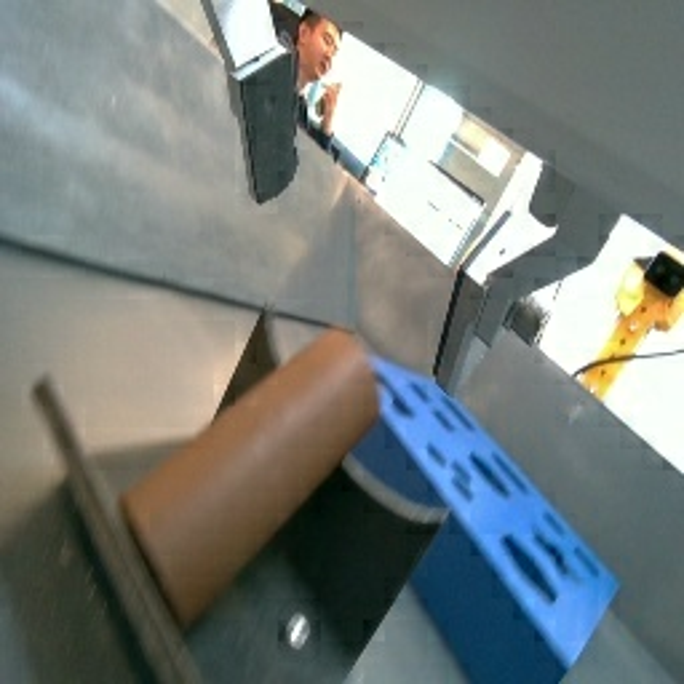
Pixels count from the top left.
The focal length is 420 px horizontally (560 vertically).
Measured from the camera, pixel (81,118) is 11.8 in away.
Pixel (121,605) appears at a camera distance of 5.9 in.
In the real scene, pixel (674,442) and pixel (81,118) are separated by 121.5 in, point to point.
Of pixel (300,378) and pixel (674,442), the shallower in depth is pixel (300,378).
